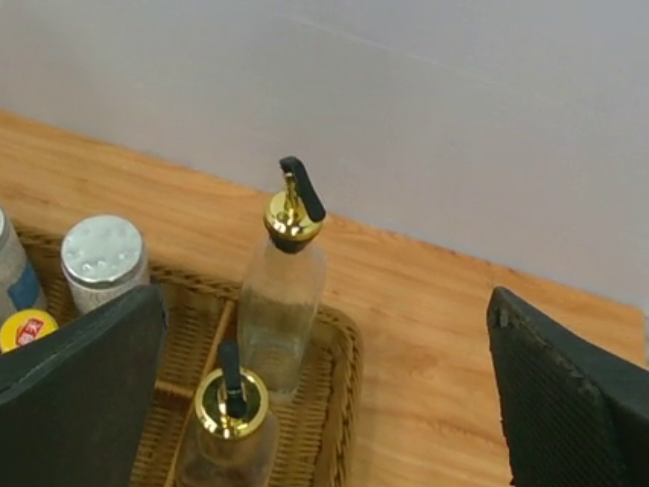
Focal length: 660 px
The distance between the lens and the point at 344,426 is 53.6 centimeters.
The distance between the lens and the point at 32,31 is 61.8 centimeters.
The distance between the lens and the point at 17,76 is 67.4 centimeters.
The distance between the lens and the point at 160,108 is 65.9 centimeters.
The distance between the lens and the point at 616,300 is 72.3 centimeters.
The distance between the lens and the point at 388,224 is 71.8 centimeters.
